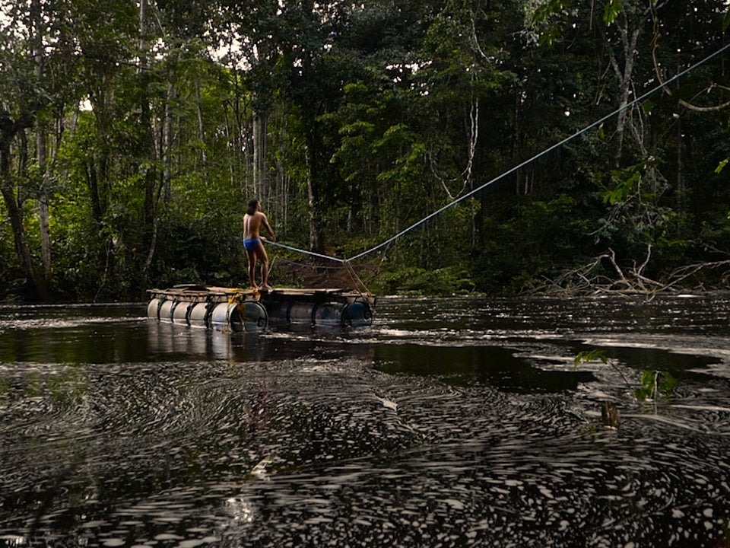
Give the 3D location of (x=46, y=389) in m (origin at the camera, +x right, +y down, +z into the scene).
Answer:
(-3.22, 1.16, 7.58)

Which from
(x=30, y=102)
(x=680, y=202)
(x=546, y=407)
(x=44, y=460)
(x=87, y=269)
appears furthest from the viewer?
(x=680, y=202)

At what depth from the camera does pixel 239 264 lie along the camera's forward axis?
91.2 feet

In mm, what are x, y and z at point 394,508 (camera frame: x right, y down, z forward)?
(148, 1184, 3793)

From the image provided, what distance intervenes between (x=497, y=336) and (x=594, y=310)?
7102 millimetres

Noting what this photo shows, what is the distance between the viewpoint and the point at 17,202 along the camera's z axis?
24.0 meters

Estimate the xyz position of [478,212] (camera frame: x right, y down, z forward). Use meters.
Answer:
(4.65, -2.50, 30.72)

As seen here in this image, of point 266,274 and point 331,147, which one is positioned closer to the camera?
point 266,274

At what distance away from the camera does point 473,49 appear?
85.1 ft

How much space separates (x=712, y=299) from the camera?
22.5 metres

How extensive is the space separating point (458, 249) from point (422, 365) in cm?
2164

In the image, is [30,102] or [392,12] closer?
[30,102]

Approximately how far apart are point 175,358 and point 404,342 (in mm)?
3832

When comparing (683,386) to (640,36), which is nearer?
(683,386)

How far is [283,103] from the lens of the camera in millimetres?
34781

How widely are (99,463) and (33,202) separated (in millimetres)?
27259

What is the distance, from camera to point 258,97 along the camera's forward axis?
29.2m

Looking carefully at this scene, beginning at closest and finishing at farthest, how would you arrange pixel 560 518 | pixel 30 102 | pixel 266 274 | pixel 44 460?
pixel 560 518 → pixel 44 460 → pixel 266 274 → pixel 30 102

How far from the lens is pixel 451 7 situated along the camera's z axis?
26.4 m

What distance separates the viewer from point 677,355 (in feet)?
32.6

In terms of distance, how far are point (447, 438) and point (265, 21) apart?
2495 centimetres

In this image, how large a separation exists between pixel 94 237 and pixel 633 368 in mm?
21282

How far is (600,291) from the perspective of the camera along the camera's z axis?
23547mm
